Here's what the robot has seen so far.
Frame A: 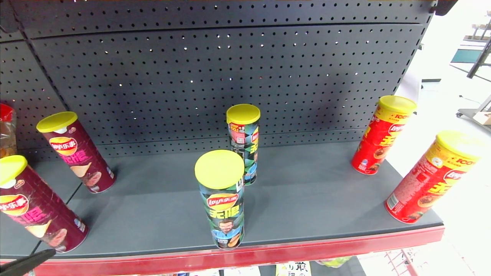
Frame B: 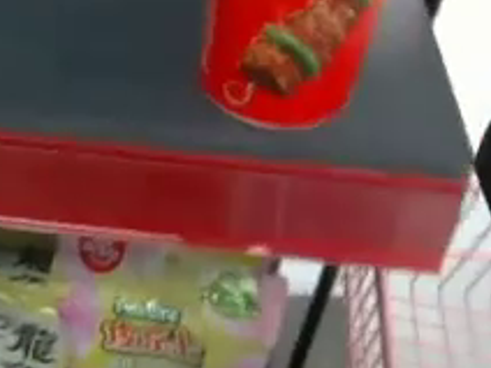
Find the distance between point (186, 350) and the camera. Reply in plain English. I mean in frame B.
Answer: Approximately 0.576m.
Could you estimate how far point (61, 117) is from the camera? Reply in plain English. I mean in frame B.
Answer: That's 0.293m.
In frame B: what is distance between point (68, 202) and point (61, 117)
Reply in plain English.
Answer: That's roughly 0.035m.
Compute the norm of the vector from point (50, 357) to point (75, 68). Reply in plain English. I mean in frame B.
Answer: Close to 0.429m.
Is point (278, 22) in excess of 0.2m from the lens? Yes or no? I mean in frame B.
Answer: yes
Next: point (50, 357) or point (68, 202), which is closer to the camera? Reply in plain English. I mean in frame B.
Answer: Should be point (68, 202).
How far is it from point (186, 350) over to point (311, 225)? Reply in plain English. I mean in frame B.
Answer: Around 0.292m.
